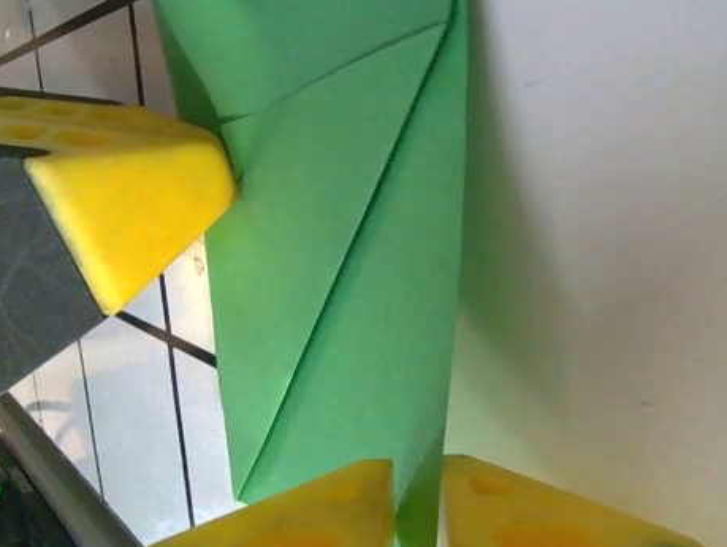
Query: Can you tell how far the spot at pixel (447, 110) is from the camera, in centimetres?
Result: The distance between the lens and the spot at pixel (447, 110) is 9.3 centimetres.
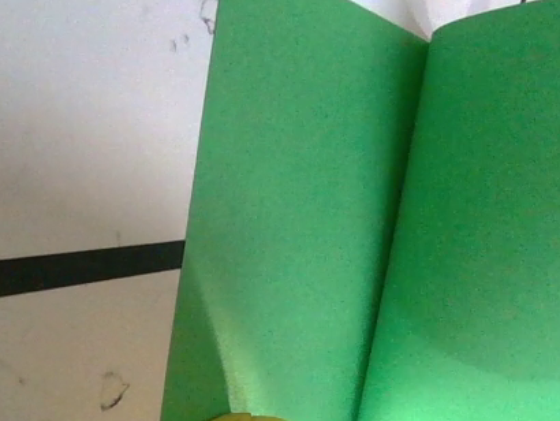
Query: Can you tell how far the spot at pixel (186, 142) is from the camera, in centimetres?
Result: The distance between the lens and the spot at pixel (186, 142) is 6.6 centimetres.
